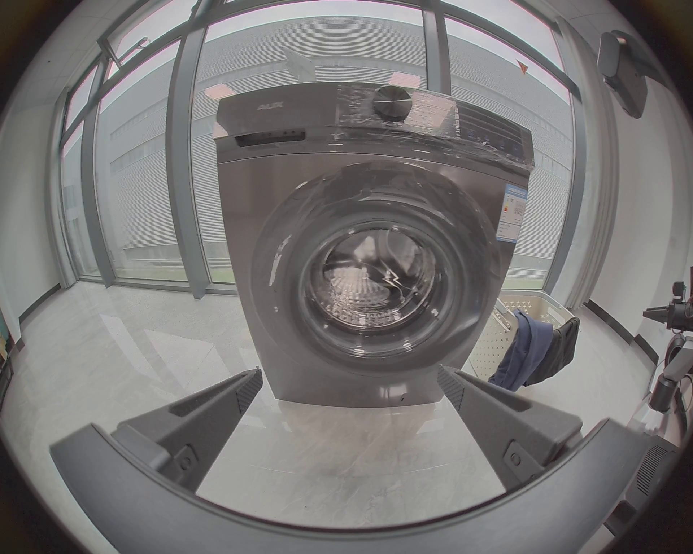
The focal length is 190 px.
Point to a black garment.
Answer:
[563,349]

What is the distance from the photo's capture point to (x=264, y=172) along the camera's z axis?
0.26 meters

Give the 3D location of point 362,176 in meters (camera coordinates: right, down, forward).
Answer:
(0.026, -0.154, 0.268)

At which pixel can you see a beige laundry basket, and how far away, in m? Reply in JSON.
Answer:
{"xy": [506, 324], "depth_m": 0.517}

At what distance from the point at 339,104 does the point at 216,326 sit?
1.11 metres

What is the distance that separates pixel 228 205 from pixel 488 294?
1.821 ft

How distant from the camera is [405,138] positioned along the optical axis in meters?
0.23

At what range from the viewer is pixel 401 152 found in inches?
9.60

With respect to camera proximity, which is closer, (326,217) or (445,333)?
(326,217)

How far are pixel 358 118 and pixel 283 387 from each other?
26.76 inches

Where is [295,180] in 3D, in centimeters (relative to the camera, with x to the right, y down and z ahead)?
(-8.0, -15.2, 27.0)

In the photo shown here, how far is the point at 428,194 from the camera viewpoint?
277 mm

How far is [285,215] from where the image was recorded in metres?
0.28

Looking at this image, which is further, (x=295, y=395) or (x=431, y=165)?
(x=295, y=395)

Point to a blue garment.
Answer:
[522,349]

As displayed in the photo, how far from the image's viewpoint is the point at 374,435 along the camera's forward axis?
0.48m

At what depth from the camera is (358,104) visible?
21.3 centimetres

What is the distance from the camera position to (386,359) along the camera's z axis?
44.2 cm

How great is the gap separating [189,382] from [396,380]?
80.2cm

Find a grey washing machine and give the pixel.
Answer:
(369,239)

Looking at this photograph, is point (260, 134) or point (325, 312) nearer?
point (260, 134)
